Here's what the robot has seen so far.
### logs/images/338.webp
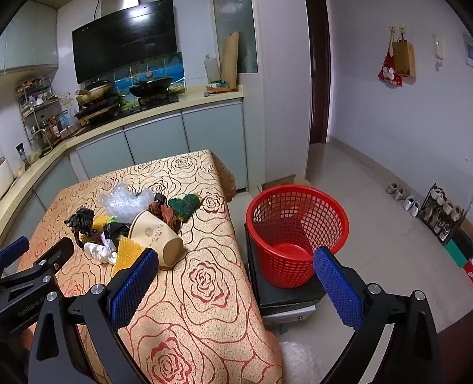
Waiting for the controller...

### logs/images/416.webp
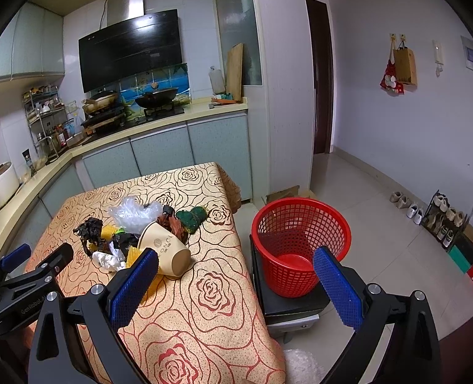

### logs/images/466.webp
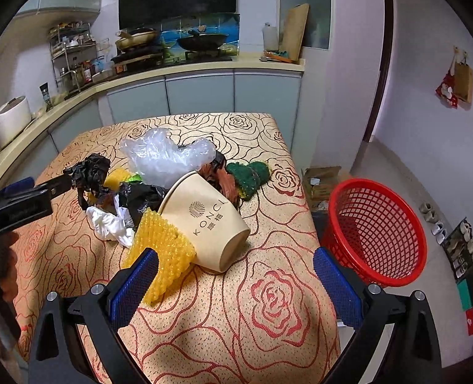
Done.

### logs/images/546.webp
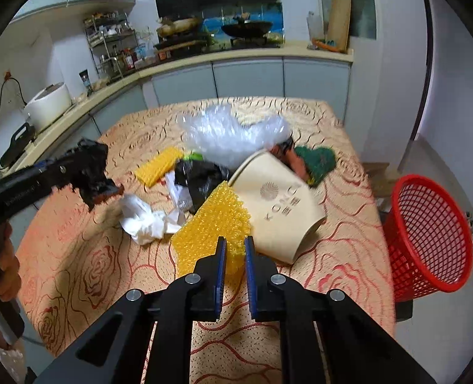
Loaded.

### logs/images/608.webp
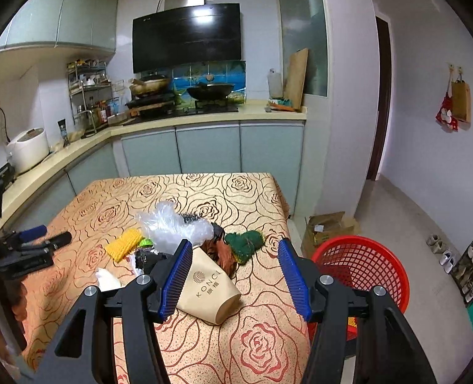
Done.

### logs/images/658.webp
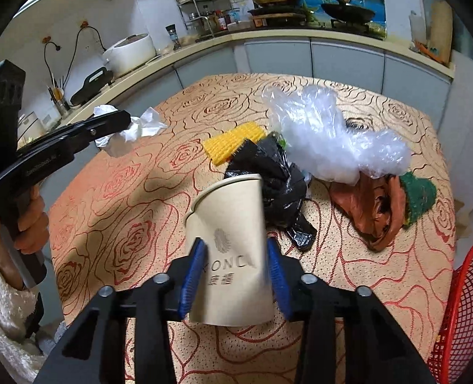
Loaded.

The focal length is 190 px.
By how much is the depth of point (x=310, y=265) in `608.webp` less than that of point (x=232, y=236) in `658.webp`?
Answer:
2.1 centimetres
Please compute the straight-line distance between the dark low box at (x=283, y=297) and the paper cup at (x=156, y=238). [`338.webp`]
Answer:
32.1 centimetres
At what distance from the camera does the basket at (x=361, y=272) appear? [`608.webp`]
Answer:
32.7 centimetres
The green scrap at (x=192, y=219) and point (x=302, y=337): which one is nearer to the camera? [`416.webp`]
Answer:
the green scrap at (x=192, y=219)
